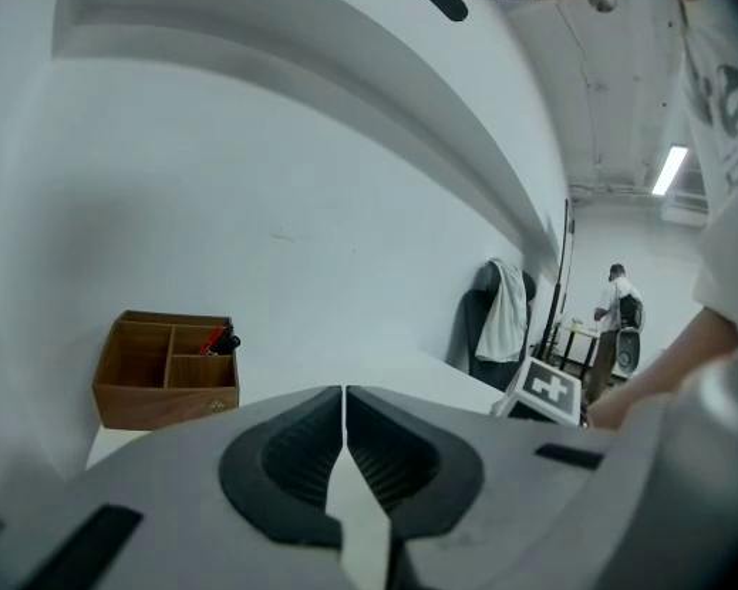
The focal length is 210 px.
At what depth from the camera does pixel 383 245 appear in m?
0.554

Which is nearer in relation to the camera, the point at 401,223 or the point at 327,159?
the point at 327,159

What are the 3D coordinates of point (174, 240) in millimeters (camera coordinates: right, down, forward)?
(-322, -85, 263)

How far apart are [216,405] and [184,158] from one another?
395 millimetres

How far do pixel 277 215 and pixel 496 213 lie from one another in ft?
3.566

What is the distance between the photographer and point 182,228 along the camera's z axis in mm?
268

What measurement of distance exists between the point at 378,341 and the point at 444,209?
1.614 ft

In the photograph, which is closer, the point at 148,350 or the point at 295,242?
the point at 148,350

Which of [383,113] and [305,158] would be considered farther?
[383,113]

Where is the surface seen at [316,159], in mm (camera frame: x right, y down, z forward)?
(-105, -284, 388)

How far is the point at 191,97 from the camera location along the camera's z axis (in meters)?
0.204

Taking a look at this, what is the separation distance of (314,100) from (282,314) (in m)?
0.477

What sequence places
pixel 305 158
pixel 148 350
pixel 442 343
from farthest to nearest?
1. pixel 442 343
2. pixel 305 158
3. pixel 148 350

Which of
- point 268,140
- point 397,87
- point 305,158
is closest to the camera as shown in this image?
point 268,140

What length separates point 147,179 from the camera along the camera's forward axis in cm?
20.7

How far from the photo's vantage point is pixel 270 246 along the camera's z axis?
1.233 ft

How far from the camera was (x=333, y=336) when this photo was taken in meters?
0.518

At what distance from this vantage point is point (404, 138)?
1.714 ft

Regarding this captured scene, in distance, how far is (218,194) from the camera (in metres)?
0.291

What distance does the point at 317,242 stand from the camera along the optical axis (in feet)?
1.431

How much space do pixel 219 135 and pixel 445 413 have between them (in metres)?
0.471

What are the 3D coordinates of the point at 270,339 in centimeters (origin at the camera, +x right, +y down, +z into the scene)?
(-20.3, 9.6, 41.8)

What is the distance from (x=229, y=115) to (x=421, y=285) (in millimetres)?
669
